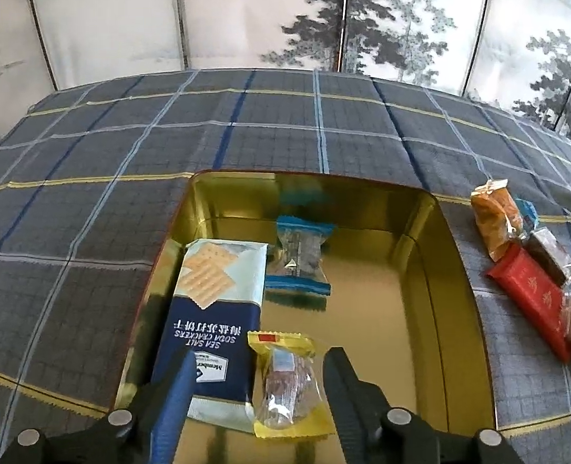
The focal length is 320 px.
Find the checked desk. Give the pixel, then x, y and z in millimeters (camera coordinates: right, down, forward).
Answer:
(51, 230), at (-216, -8, 245)

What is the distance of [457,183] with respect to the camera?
31.9cm

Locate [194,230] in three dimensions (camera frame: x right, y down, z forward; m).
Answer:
(-0.065, -0.002, 0.228)

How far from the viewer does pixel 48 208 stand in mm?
266

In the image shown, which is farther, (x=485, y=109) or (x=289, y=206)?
(x=485, y=109)

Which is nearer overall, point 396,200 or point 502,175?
point 396,200

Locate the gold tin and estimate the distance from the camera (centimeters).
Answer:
(462,336), 16.2 centimeters

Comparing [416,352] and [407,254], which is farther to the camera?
[407,254]

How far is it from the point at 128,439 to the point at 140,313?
0.300ft

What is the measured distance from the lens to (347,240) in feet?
0.816

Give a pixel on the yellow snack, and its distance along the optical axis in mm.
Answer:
[288, 388], 147 mm

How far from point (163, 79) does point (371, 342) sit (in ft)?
1.756

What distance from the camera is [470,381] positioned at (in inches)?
5.59

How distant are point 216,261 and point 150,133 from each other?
24.2 cm

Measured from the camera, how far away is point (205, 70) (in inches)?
20.70

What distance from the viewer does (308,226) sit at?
0.753 feet

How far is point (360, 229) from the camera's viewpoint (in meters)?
0.251

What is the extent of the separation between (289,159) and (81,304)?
23.2 cm

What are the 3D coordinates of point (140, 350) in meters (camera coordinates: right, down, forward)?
(-0.073, 0.058, 0.143)

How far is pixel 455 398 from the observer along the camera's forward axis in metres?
0.152
